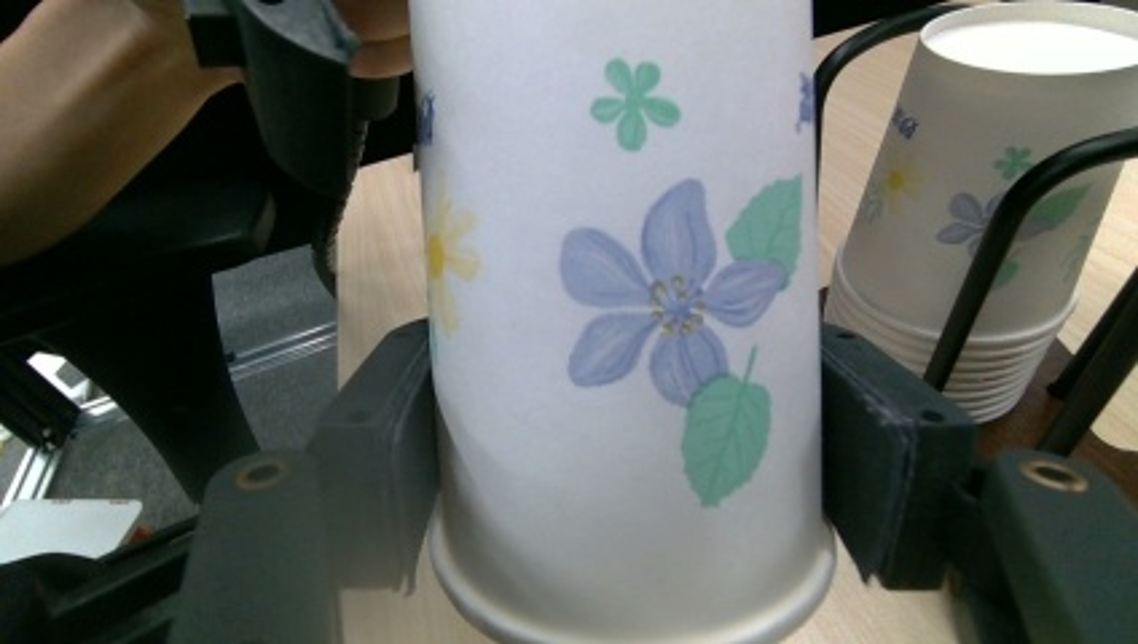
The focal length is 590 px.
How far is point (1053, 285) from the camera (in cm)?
16.8
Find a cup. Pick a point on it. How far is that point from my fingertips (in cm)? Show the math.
Where the fingertips would meet: at (614, 355), depth ≈ 11.2 cm
Cup: at (629, 529), depth ≈ 5.8 cm
Ahead = object depth - fingertip depth = 5.8 - 11.2 = -5.4 cm
Right of the fingertips ≈ -0.3 cm
Down from the fingertips ≈ 1.4 cm
Straight-line distance = √(ahead² + right² + down²) = √((-5.4)² + (-0.3)² + 1.4²) = 5.6 cm
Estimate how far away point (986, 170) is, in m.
0.151
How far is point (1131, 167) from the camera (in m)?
0.318
